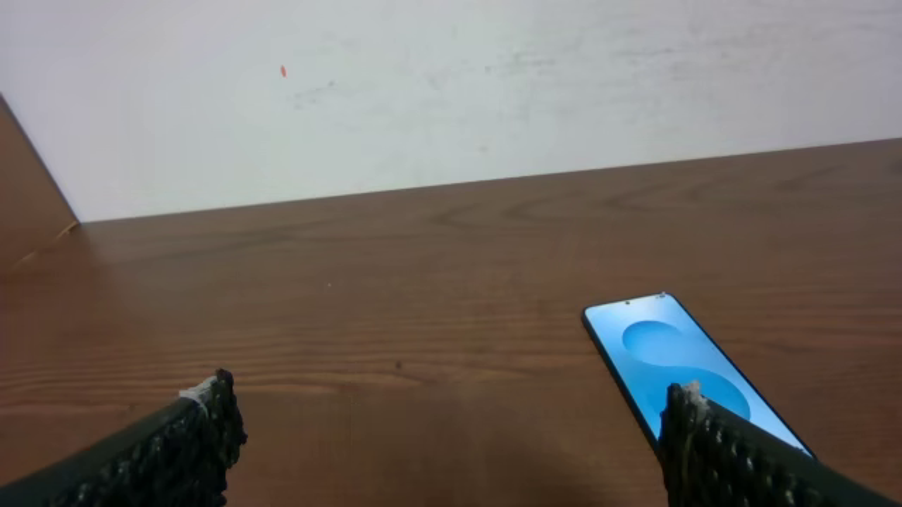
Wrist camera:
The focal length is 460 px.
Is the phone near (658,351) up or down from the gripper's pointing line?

The gripper should go down.

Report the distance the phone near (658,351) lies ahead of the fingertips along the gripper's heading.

Looks like 17.8 cm.

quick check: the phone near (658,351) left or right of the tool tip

My answer: right.

